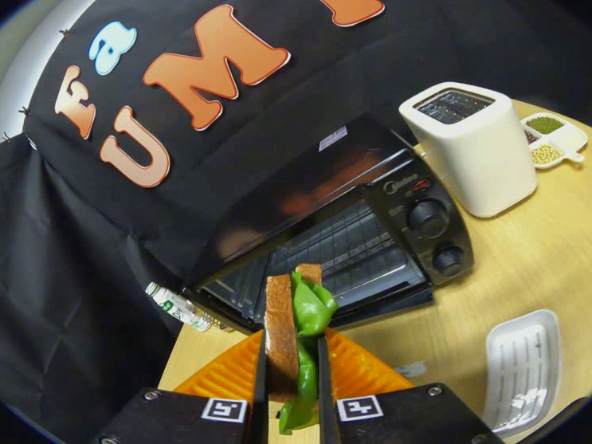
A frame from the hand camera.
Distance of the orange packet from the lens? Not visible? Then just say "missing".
missing

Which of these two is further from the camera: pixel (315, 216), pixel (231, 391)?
It would be pixel (315, 216).

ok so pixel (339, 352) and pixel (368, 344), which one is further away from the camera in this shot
It would be pixel (368, 344).

